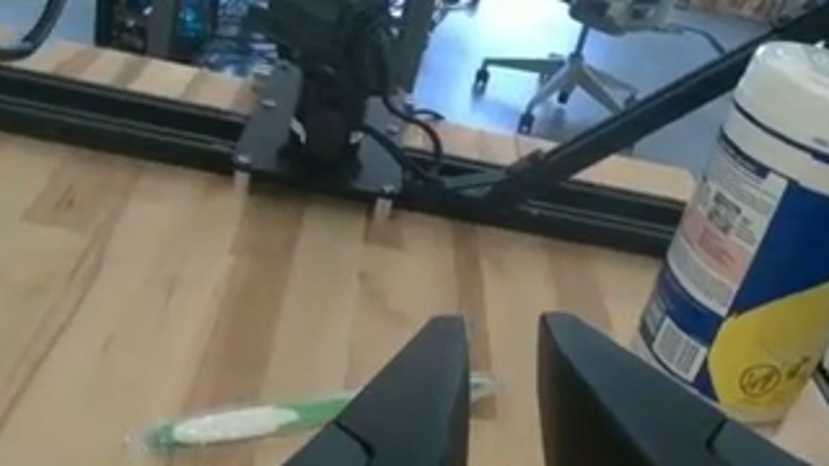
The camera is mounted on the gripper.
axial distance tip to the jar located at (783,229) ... 32.0 cm
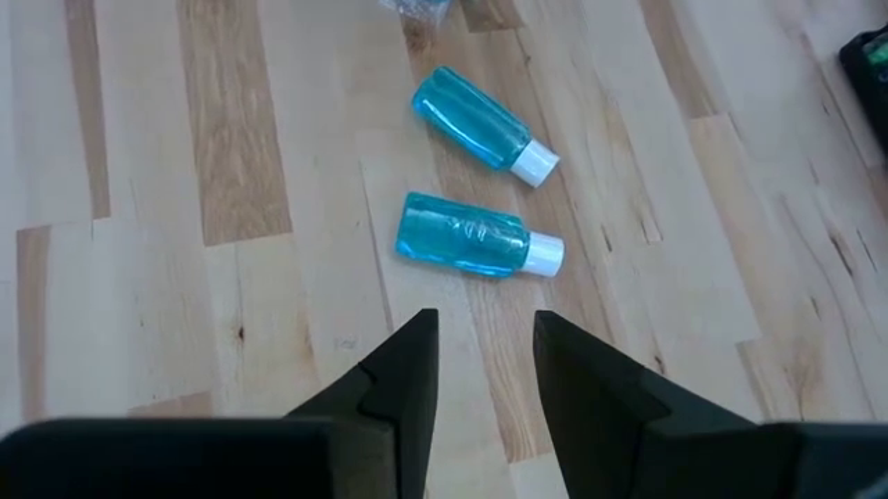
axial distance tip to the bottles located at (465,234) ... 13.3 cm
